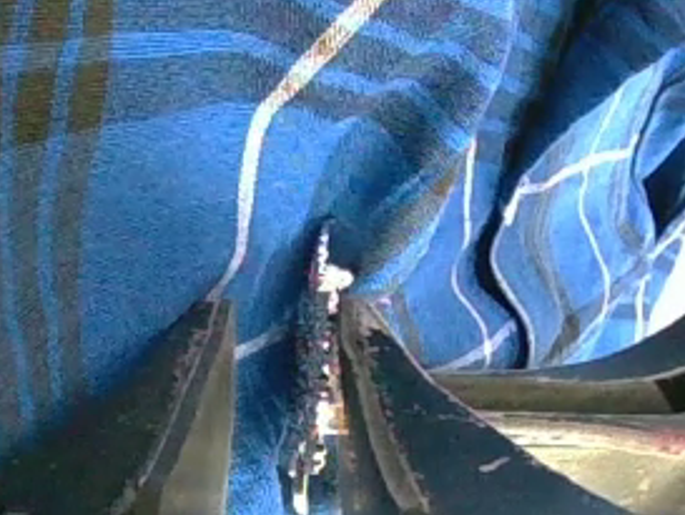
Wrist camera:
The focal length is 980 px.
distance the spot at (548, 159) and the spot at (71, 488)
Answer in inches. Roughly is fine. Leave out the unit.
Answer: 8
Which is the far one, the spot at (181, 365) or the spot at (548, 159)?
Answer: spot at (548, 159)
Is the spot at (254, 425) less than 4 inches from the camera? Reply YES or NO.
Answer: NO.
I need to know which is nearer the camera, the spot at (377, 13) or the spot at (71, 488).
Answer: spot at (71, 488)
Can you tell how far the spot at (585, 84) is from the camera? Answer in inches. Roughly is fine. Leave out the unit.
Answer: 9
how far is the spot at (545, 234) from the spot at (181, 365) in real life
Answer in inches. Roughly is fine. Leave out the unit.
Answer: 8
